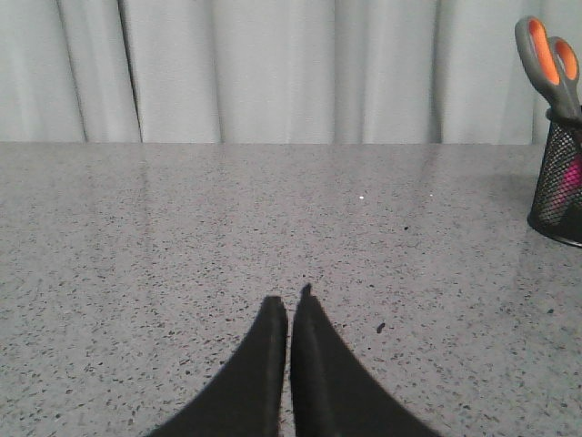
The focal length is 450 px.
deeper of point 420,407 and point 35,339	Point 35,339.
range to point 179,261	32.1cm.
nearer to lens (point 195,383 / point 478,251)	Point 195,383.
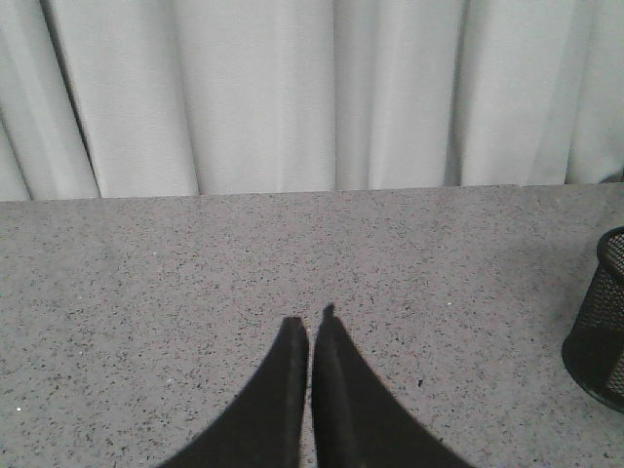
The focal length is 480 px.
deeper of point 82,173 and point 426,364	Point 82,173.
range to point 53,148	50.1cm.
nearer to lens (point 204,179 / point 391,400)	Point 391,400.
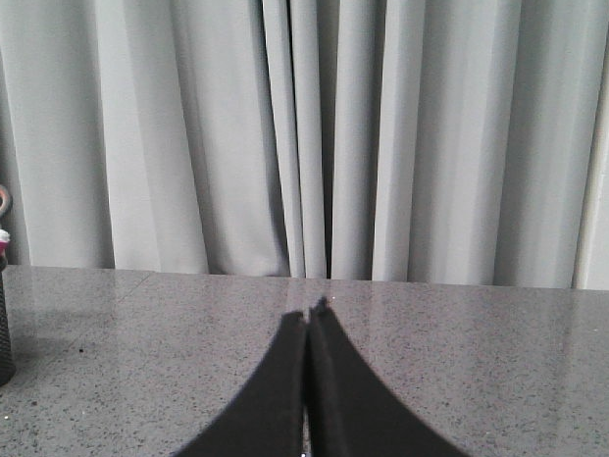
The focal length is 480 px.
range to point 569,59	58.4cm.
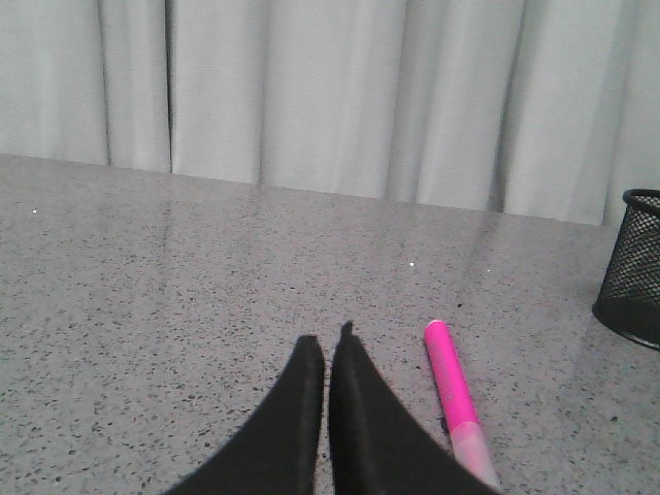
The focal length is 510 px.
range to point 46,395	24.1cm.
